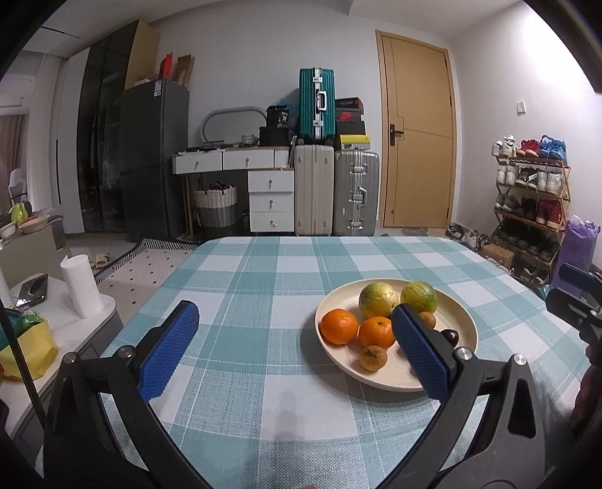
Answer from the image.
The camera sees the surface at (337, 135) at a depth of 1.68 meters.
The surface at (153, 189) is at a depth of 1.62 meters.
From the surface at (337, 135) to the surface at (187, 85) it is 1.60 meters.
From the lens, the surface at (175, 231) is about 1.82 meters away.
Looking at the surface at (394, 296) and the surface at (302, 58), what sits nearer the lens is the surface at (394, 296).
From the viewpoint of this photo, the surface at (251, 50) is 1.71 meters away.
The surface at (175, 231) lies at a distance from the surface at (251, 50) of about 1.89 meters.
